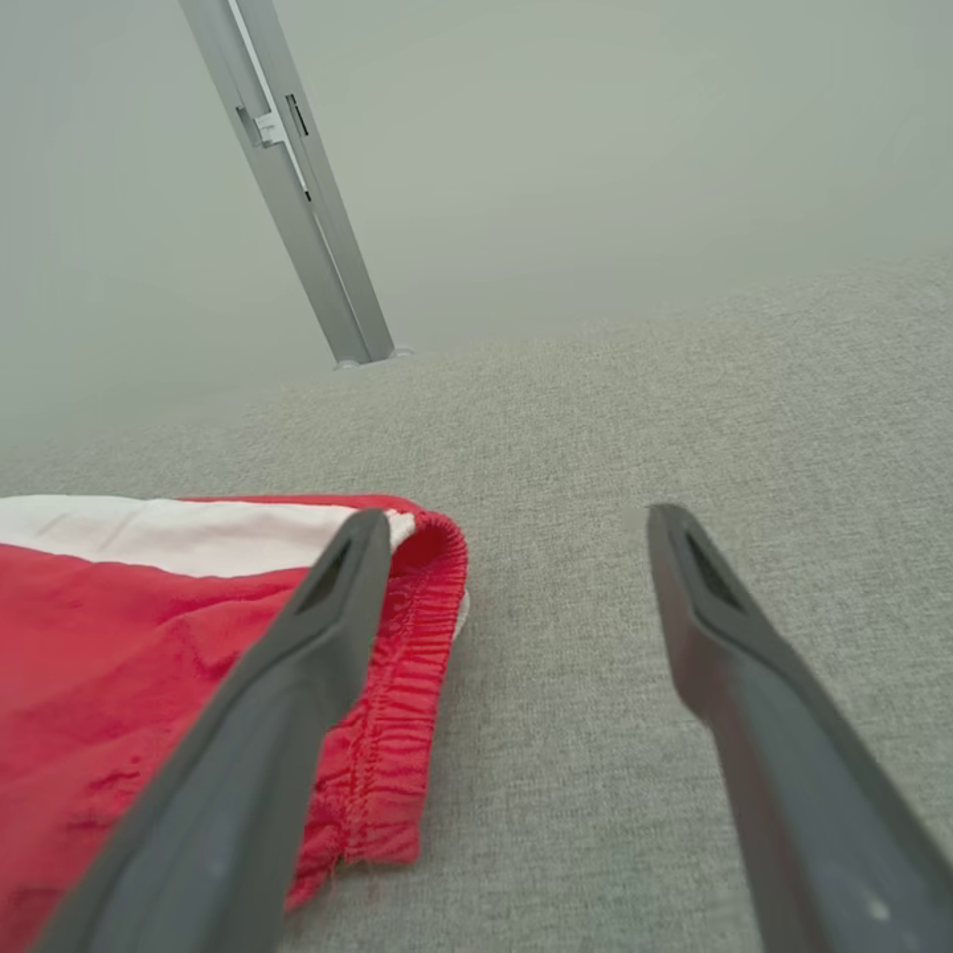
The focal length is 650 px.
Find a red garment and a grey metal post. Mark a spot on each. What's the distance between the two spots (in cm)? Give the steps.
Red garment: at (9, 673), depth ≈ 22.6 cm
Grey metal post: at (315, 207), depth ≈ 64.5 cm
Offset across the image ≈ 33.8 cm
Depth offset = 64.5 − 22.6 = 41.9 cm
Distance = √(offset across the image² + depth offset²) = √(33.8² + 41.9²) = 53.8 cm
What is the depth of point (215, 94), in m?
0.587
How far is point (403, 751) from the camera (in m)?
0.165
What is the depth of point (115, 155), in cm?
62.1
